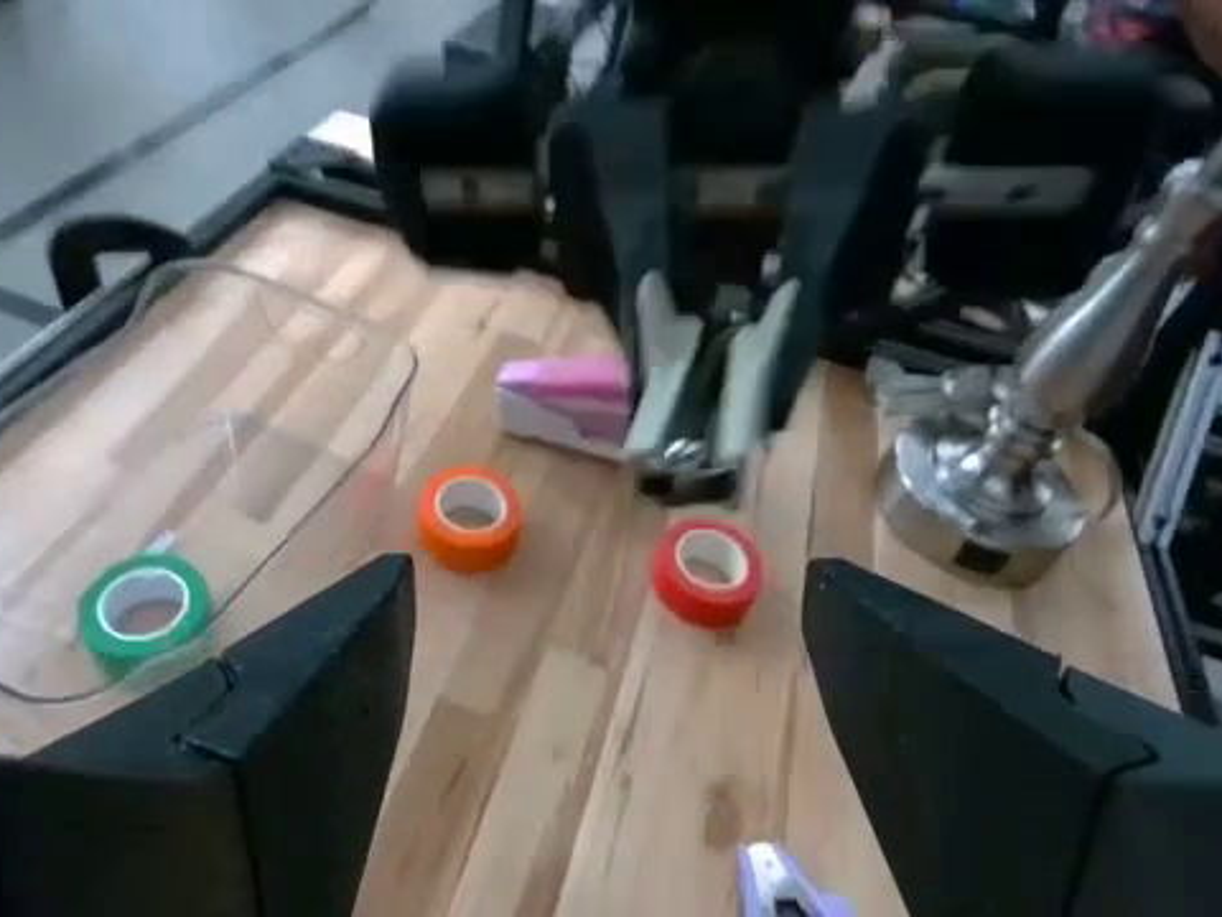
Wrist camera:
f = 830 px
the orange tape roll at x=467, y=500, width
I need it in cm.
Somewhere near 5.8 centimeters.
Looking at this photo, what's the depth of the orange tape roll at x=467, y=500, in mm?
Roughly 496 millimeters.
